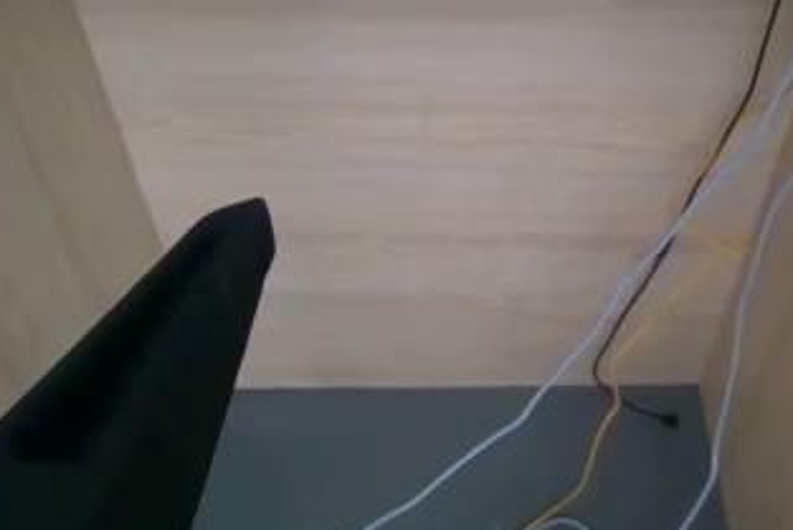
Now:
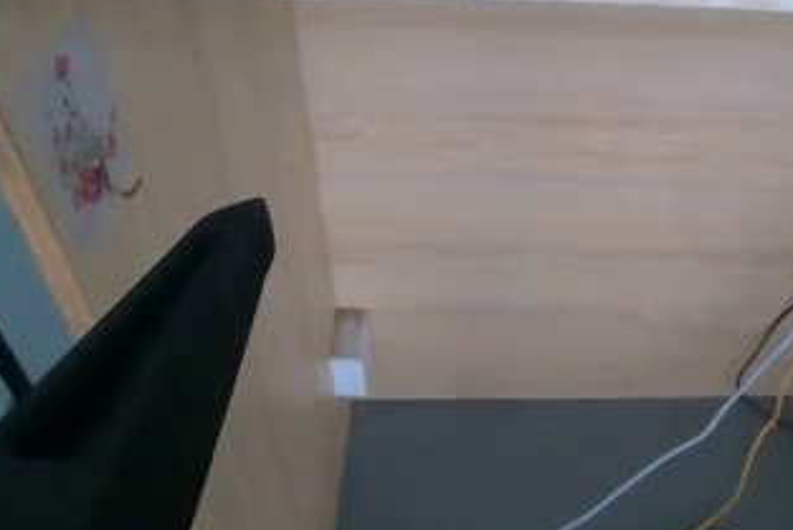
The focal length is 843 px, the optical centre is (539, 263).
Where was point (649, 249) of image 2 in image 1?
[478, 234]
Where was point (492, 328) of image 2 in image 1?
[338, 313]
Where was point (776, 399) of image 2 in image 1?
[641, 387]
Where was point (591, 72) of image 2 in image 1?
[377, 55]
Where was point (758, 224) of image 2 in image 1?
[582, 208]
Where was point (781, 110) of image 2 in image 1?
[579, 92]
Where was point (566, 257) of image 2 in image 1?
[396, 242]
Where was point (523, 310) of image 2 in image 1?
[364, 295]
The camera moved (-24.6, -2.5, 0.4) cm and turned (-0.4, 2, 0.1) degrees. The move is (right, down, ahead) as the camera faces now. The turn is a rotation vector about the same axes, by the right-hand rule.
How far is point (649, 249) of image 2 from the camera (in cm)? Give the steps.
In image 1: (478, 234)
Lens distortion: small
Corrected for the turn = (478, 234) rotated by (0.4, -2, -0.1) degrees = (448, 228)
Shift in x = 448 - 649 = -201 px
Pixels from centre = 448 - 539 = -91 px
Depth = (focal length * move right - pixels from centre * move ahead) / shift = (843 * (-24.6) - (-91) * 0.4) / (-201) = (-20737.8 - (-36.4)) / (-201) = -20701.4 / (-201) = 103.0 cm
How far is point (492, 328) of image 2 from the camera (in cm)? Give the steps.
In image 1: (338, 313)
Lens distortion: small
Corrected for the turn = (338, 313) rotated by (0.4, -2, -0.1) degrees = (307, 308)
Shift in x = 307 - 492 = -185 px
Pixels from centre = 307 - 539 = -232 px
Depth = (focal length * move right - pixels from centre * move ahead) / shift = (843 * (-24.6) - (-232) * 0.4) / (-185) = (-20737.8 - (-92.8)) / (-185) = -20645 / (-185) = 111.6 cm
